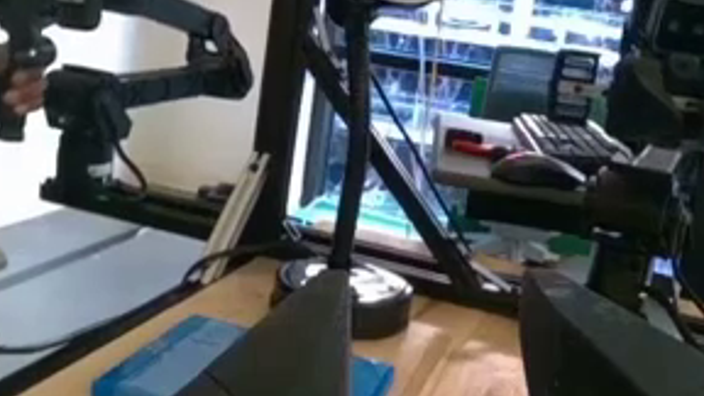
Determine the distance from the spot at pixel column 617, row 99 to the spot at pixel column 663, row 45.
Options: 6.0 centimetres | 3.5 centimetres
6.0 centimetres
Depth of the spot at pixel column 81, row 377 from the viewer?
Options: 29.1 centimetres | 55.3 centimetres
55.3 centimetres
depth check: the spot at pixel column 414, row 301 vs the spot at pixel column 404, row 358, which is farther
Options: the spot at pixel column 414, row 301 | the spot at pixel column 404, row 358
the spot at pixel column 414, row 301
